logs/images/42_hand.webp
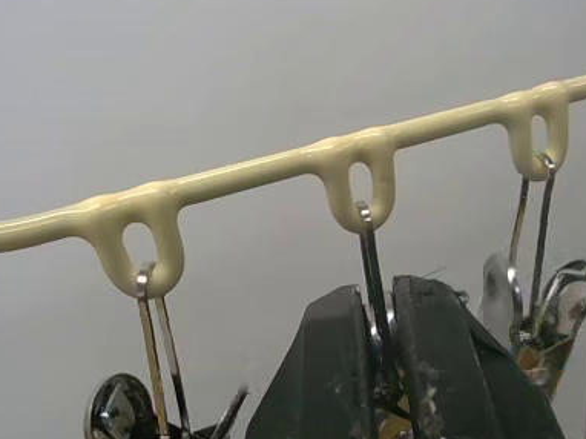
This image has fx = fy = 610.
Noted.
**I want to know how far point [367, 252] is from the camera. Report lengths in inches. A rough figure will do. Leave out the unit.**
5

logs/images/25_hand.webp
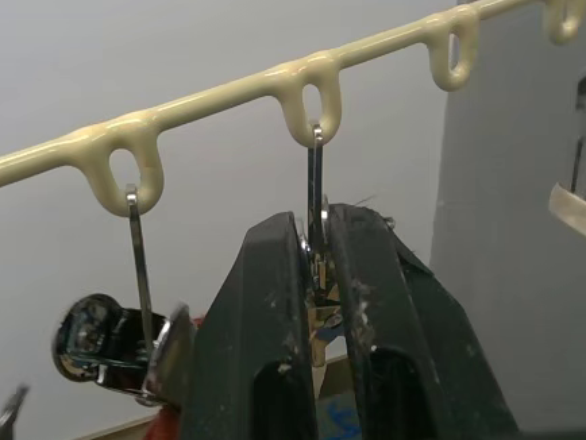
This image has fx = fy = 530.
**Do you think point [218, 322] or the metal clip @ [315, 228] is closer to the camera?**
point [218, 322]

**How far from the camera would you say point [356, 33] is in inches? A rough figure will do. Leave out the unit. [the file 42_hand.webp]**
29

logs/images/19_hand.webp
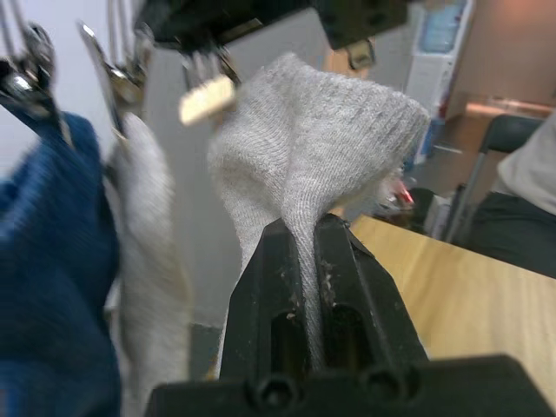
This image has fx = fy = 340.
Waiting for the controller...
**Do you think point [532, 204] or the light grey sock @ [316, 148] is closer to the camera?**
light grey sock @ [316, 148]

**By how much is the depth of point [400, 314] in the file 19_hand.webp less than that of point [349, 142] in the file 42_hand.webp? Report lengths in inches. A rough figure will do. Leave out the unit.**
2

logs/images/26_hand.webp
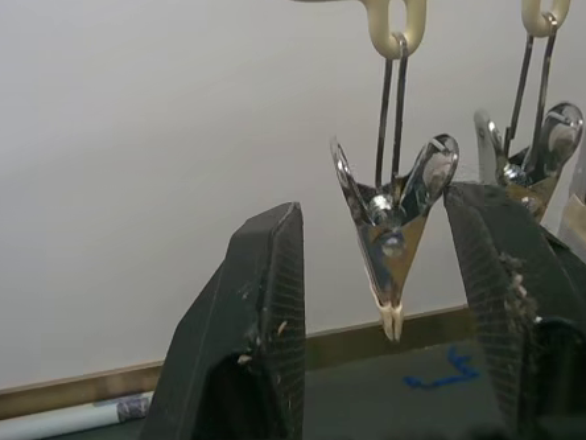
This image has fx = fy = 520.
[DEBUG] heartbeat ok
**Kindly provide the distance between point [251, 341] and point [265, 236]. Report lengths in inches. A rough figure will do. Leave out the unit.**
1

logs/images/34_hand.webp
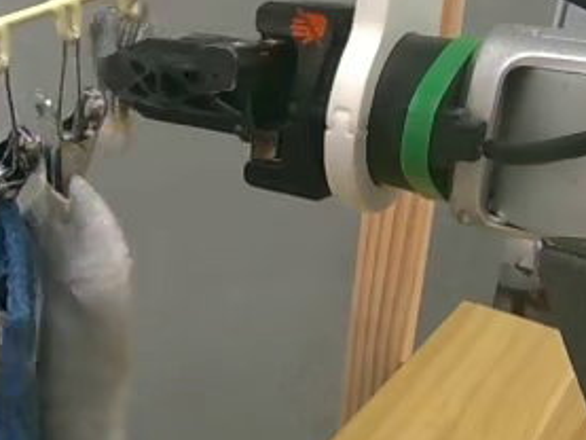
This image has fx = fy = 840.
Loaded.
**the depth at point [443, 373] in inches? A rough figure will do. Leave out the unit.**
22

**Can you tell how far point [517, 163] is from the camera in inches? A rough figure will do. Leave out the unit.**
9

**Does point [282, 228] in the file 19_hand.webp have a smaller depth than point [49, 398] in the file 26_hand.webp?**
Yep.

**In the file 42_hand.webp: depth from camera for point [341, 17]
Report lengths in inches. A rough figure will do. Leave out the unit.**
29

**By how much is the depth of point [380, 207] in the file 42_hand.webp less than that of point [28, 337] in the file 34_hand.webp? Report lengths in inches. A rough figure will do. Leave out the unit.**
5

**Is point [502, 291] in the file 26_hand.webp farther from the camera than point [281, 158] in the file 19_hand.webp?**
Nope.

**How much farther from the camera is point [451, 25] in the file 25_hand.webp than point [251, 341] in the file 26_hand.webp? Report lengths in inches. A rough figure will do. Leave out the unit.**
3

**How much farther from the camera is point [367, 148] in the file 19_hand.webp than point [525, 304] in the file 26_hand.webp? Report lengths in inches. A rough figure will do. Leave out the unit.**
1

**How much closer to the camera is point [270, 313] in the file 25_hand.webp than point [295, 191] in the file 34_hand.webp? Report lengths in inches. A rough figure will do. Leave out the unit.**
8

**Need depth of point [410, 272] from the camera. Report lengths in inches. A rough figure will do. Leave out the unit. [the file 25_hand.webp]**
3

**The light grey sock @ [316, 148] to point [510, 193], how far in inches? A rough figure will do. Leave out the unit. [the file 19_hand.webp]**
41

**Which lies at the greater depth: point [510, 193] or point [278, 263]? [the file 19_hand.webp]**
point [510, 193]

